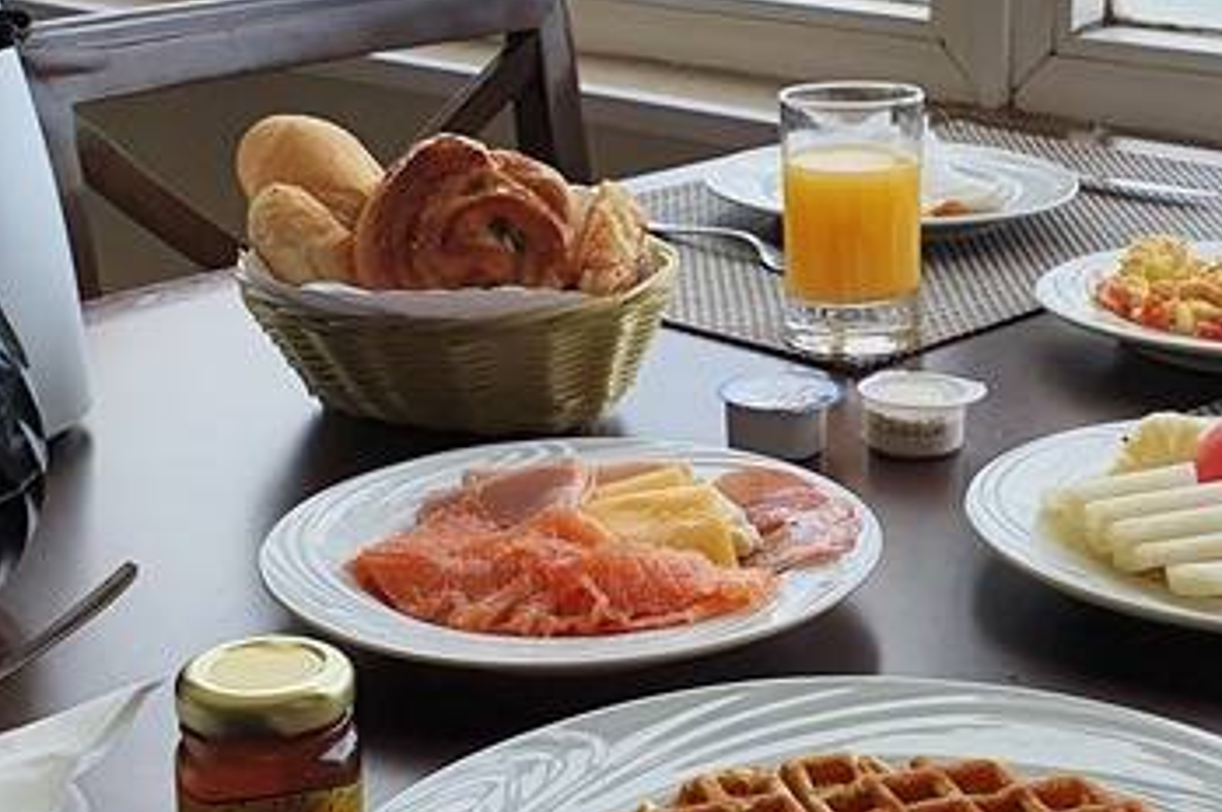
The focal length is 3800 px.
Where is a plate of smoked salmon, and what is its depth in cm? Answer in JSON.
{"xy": [572, 551], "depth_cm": 115.4}
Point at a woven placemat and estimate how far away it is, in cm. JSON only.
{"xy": [989, 250], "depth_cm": 166.5}
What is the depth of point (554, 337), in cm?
133.8
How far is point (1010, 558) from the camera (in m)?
1.19
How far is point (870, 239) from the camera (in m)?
1.48
